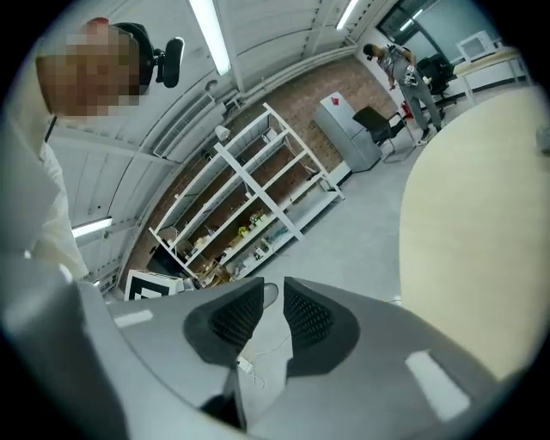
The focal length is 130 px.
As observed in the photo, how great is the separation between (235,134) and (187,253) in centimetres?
244.6

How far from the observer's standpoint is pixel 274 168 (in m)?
2.386

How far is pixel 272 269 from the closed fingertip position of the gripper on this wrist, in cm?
196.2

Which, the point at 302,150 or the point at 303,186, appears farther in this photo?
the point at 302,150

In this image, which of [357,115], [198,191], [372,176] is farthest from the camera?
[198,191]

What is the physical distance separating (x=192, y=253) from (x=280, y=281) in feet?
5.717

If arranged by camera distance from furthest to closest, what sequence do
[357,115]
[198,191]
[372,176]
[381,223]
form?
[198,191], [372,176], [357,115], [381,223]

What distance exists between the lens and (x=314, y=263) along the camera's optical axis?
1.384 m

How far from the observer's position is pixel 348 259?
106.9 cm

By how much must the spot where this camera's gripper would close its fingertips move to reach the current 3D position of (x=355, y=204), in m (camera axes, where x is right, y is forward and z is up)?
(1.106, 1.534, 0.218)

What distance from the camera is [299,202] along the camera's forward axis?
2.551 metres

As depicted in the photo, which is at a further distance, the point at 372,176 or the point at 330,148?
the point at 330,148

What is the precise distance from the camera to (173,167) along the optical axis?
7.158ft

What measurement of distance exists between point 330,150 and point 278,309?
2852 millimetres

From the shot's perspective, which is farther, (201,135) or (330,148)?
(330,148)

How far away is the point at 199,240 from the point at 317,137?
117.56 inches

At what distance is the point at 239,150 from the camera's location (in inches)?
85.72

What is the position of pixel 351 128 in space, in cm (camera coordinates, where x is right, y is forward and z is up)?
(130.1, 180.0, 150.6)

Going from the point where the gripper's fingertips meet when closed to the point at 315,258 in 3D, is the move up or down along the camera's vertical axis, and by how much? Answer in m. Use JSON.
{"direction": "down", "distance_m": 0.437}

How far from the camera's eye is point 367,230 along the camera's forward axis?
1.142 meters

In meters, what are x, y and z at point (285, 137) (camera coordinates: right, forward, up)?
(0.163, 2.024, 1.353)

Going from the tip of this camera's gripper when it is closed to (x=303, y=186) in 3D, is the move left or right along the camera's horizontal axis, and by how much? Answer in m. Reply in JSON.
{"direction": "right", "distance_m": 0.436}

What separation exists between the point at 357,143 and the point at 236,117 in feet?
7.582

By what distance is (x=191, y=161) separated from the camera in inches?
88.30

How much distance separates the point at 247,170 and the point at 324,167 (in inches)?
60.58

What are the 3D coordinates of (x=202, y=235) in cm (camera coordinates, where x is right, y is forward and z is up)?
(-156.2, 252.1, -40.4)

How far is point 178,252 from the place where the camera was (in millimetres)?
2164
